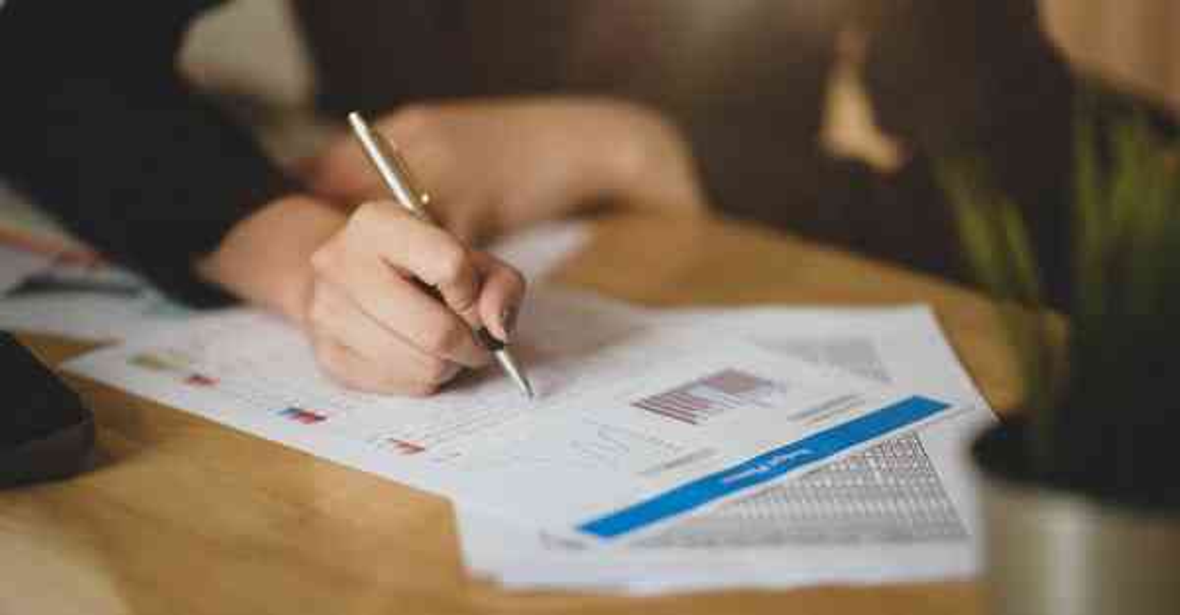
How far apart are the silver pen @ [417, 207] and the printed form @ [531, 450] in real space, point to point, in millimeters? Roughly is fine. The distance is about 113 millimetres.
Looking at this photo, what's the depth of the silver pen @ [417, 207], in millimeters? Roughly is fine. Roughly 679 millimetres from the viewpoint.
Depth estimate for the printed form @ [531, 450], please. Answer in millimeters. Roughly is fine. Maybe 623 millimetres.
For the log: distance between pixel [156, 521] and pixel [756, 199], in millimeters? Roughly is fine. Roughly 473 millimetres.
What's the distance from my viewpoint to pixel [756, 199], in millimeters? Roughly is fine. 985 millimetres, roughly.
